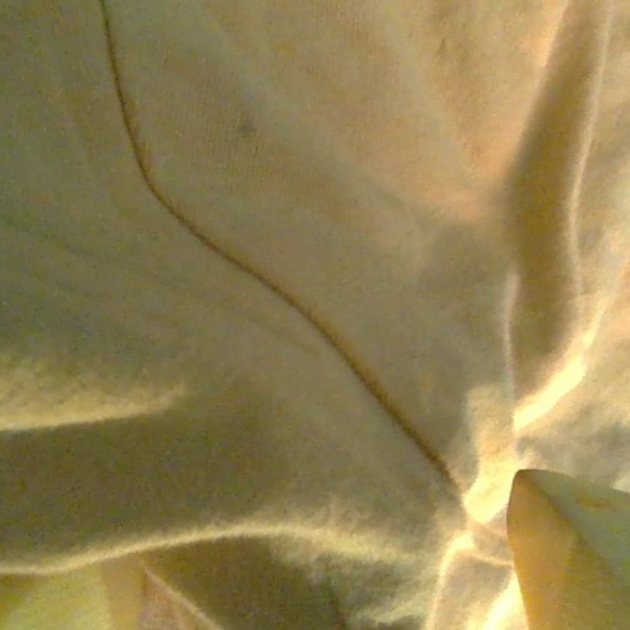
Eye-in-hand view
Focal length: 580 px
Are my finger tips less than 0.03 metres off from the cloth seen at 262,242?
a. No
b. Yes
a
